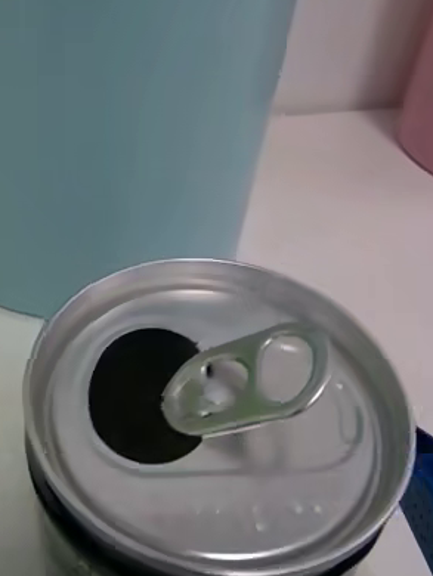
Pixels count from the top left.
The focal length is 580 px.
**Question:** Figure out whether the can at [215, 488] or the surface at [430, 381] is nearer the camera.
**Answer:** the can at [215, 488]

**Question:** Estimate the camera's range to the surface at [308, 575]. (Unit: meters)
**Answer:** approximately 0.067 m

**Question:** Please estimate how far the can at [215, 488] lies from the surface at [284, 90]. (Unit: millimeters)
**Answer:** approximately 351 mm

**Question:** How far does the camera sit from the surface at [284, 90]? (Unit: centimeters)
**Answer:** approximately 38.3 cm

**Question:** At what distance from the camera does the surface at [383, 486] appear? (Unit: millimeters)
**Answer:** approximately 74 mm

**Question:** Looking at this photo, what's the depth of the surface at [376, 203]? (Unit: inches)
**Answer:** approximately 12.9 in

